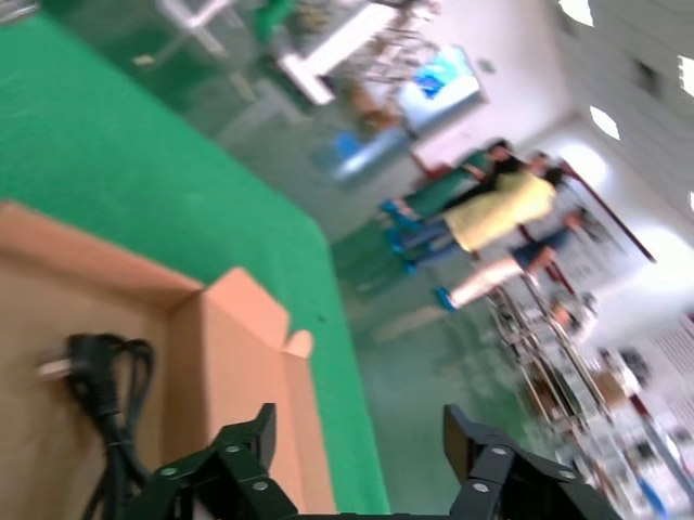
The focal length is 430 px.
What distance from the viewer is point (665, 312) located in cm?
490.7

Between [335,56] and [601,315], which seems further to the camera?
[601,315]

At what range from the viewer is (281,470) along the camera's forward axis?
43.4 centimetres

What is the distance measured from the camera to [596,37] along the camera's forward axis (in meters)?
4.783

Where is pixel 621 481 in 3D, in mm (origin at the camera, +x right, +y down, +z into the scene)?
(2638, 2125, 4061)

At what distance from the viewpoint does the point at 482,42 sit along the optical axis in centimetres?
542.8

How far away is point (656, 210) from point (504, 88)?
2.548 metres

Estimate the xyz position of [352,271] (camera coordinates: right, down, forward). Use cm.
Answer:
(2.5, 6.2, 286.9)

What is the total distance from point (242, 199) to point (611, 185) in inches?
253.23

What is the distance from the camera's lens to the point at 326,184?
140.32 inches

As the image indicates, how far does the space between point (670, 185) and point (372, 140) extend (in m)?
3.657

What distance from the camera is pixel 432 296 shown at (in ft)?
13.156

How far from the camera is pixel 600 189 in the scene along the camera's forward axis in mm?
5843

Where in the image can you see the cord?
(103,400)

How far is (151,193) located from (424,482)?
2078 millimetres

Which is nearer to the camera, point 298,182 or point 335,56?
point 298,182

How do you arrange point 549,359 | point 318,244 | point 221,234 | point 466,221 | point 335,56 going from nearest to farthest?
point 221,234 < point 318,244 < point 466,221 < point 335,56 < point 549,359

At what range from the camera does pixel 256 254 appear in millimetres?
626
